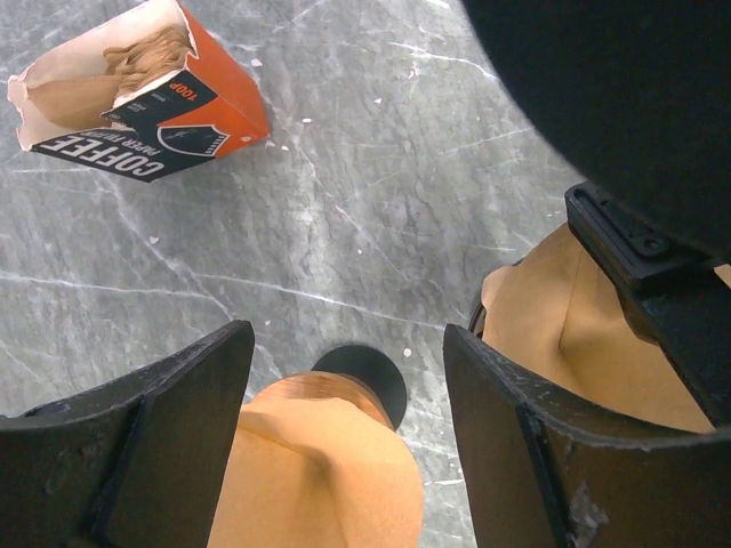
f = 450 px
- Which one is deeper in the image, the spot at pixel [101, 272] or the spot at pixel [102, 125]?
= spot at pixel [101, 272]
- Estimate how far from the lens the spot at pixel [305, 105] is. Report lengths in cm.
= 40.6
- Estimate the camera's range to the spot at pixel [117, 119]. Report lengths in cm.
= 30.7
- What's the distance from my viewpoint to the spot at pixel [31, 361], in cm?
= 46.1
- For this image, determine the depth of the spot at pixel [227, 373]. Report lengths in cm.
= 13.7
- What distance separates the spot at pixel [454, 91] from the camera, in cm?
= 38.3
